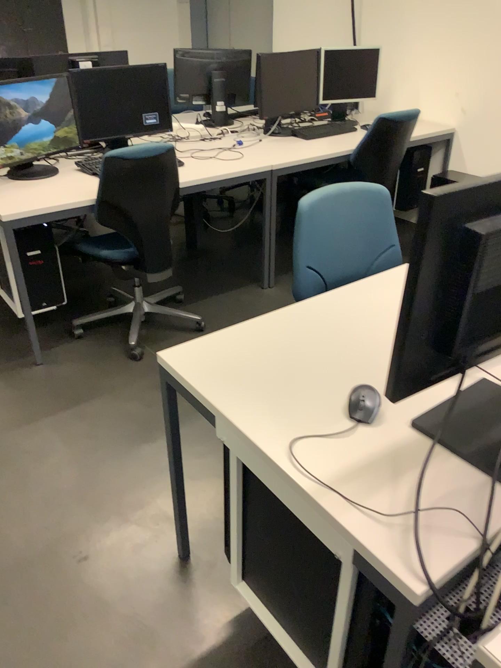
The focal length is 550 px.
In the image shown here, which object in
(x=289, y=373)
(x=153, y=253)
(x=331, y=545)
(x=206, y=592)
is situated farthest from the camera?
(x=153, y=253)

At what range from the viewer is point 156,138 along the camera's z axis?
3205mm

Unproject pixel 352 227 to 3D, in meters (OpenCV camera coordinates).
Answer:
(0.34, -0.33, 1.82)

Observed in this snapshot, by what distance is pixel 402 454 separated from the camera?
1042mm

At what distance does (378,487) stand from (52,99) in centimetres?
257

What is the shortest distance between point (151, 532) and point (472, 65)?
11.2 ft

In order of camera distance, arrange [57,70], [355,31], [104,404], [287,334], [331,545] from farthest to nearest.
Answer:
[355,31], [57,70], [104,404], [287,334], [331,545]

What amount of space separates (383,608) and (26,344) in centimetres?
221

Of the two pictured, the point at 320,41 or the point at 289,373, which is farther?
the point at 320,41

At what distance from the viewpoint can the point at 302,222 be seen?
5.61 ft

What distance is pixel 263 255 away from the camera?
10.4 feet

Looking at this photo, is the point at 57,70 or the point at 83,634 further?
the point at 57,70

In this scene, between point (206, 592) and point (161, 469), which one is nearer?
point (206, 592)

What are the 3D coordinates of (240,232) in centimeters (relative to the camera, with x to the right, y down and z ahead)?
(-7, -70, 412)

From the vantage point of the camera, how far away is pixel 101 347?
9.07 ft

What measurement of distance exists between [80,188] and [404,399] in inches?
79.9

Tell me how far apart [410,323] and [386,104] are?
378cm

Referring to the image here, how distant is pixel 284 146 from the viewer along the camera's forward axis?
3.36 m

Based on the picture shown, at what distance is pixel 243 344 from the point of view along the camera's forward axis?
1381 millimetres

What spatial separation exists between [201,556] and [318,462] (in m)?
0.86

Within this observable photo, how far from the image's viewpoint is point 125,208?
244cm

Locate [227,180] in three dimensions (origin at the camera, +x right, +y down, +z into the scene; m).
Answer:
(-0.11, -0.75, 2.84)

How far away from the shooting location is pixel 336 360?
4.33 ft
